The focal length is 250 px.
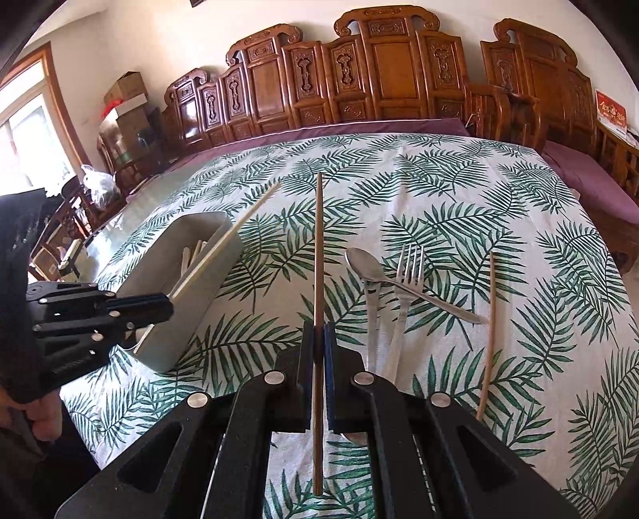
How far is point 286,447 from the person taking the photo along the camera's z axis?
0.146m

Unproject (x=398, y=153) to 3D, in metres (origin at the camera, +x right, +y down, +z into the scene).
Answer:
(0.159, -0.229, 0.429)

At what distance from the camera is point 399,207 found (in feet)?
1.002

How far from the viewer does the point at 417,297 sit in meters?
0.210

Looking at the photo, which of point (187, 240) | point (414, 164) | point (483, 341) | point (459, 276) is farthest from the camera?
point (414, 164)

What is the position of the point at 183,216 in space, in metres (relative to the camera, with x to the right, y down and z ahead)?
(-0.201, -0.079, 0.324)

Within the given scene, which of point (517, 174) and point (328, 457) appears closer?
point (328, 457)

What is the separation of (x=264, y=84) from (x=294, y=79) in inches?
7.69

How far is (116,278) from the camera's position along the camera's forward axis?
37.2cm

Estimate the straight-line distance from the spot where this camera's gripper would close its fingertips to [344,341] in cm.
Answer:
7.7

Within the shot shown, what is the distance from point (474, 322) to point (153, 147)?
6.837 feet

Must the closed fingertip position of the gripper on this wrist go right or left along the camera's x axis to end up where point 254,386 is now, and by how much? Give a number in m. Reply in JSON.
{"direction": "left", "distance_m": 0.022}

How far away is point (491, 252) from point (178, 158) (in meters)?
2.092

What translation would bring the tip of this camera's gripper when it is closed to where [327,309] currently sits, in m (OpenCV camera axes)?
(0.007, 0.000, 0.096)

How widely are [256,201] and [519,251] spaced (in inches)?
15.72

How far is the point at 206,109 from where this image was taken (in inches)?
51.04

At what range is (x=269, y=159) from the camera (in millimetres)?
561

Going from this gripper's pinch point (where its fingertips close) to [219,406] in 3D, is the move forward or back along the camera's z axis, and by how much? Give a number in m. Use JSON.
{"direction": "back", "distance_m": 0.059}

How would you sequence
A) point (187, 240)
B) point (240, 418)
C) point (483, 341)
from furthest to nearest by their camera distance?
point (187, 240) → point (483, 341) → point (240, 418)

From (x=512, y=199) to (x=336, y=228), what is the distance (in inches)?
10.82

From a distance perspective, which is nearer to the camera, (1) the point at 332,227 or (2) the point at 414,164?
(1) the point at 332,227

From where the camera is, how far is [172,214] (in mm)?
485

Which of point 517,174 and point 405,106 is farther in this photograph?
point 405,106

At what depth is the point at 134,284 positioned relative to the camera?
0.867ft

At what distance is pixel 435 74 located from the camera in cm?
76.8

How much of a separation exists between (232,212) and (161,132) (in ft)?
6.297

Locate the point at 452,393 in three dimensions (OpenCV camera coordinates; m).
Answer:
(0.100, 0.091, 0.146)
